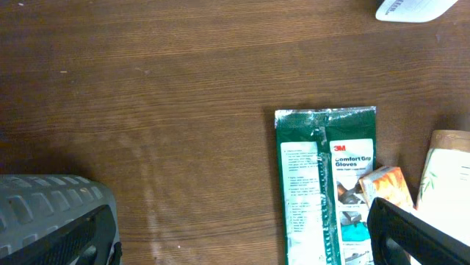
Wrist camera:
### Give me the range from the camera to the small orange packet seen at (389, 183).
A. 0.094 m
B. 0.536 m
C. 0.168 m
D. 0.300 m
D

